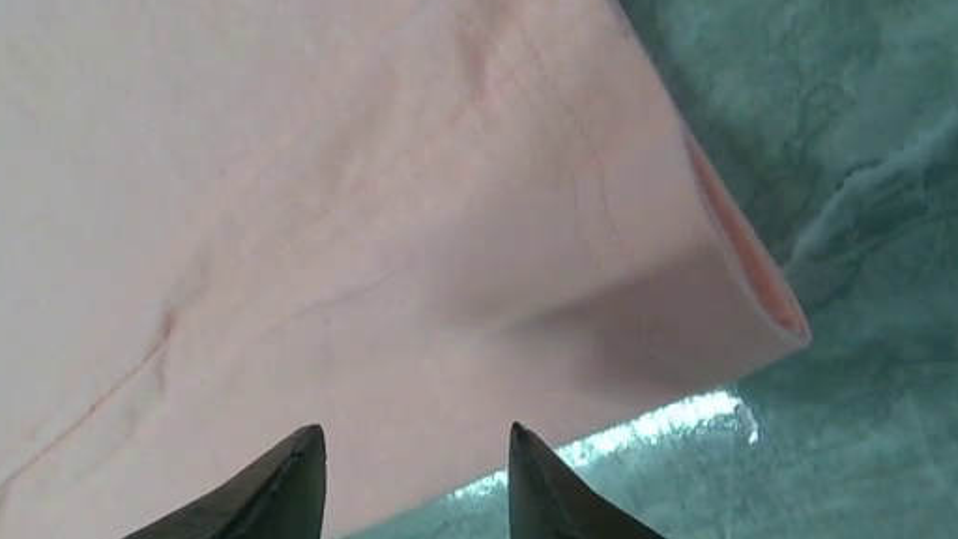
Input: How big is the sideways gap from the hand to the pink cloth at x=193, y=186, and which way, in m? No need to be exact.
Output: left 0.07
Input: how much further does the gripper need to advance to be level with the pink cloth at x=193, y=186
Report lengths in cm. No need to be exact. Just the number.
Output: 10
